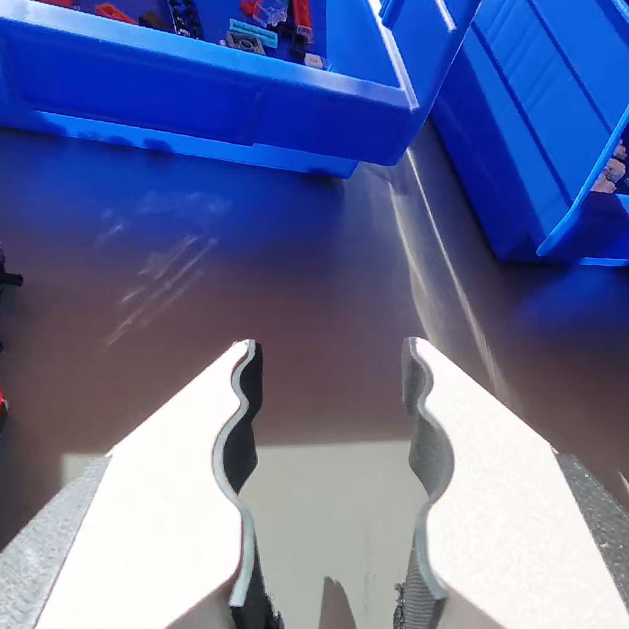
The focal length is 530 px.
Given the spot at pixel (40, 267) and the spot at pixel (391, 123), return the one farther from the camera.
Answer:
spot at pixel (391, 123)
Determine the distance from the spot at pixel (495, 46) to the spot at pixel (338, 84). [cm] Just the number.
Answer:
10.1
What's the camera depth reading for the spot at pixel (495, 46), in cm? Just the number.
Answer:
26.2
which one is more distant the spot at pixel (60, 567) or the spot at pixel (565, 216)
Answer:
spot at pixel (565, 216)
